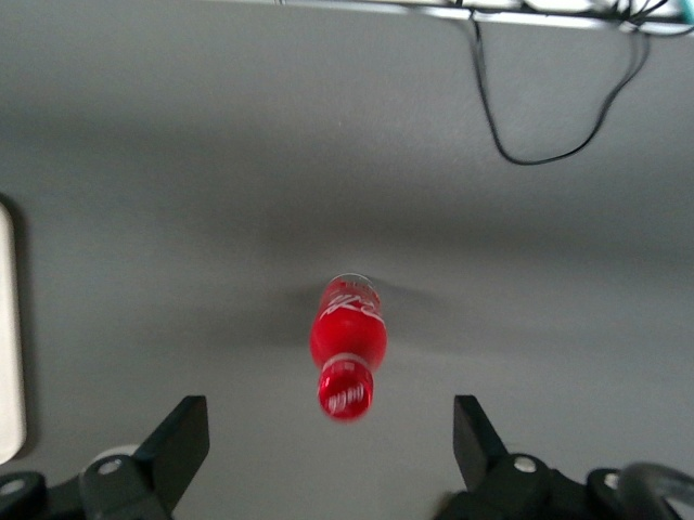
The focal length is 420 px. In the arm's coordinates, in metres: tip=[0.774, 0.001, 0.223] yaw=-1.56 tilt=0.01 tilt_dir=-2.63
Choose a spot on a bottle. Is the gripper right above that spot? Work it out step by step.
Bottle: pixel (348, 346)
Going straight down, the gripper lands at: (336, 325)
Error right in the image ~ 0.007 m
Error up in the image ~ -0.009 m
Image right, in the arm's axes = (cos(yaw), sin(yaw)) = (cos(-1.56), sin(-1.56)) = (0.011, -1.000)
Image up, in the arm's axes = (-sin(yaw), cos(yaw)) = (1.000, 0.011)
Move = error right * image right + error up * image up = 0.007 * (0.011, -1.000) + (-0.009) * (1.000, 0.011) = (-0.009, -0.007) m
Target = tip + move = (0.774, 0.001) + (-0.009, -0.007) = (0.765, -0.006) m
Distance to move = sqrt((-0.009)**2 + (-0.007)**2) = 0.011 m
Lined up (within 0.02 m)? 0.011 < 0.02, so yes
